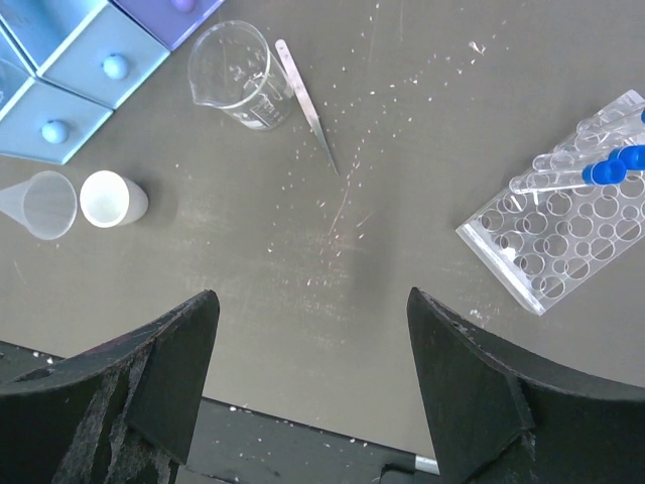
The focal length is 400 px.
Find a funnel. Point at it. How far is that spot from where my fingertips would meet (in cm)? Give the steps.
Where the fingertips would meet: at (312, 299), depth ≈ 14.9 cm
Funnel: at (41, 202), depth ≈ 37.0 cm
Forward = object depth - fingertip depth = 37.0 - 14.9 = 22.1 cm
Right of the fingertips ≈ -26.2 cm
Down from the fingertips ≈ -6.1 cm
Straight-line distance = √(forward² + right² + down²) = √(22.1² + (-26.2)² + (-6.1)²) = 34.8 cm
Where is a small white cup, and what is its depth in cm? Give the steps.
Pixel: (113, 201)
Opposite edges: (113, 172), (113, 226)
Apparent size = 226 - 172 = 54 px
Actual size ≈ 4.3 cm
Distance from the camera = focal length · actual size / apparent size = 400 · 4.3 / 54 = 31.9 cm
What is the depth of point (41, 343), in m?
0.370
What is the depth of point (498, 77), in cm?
28.9
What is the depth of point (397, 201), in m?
0.304
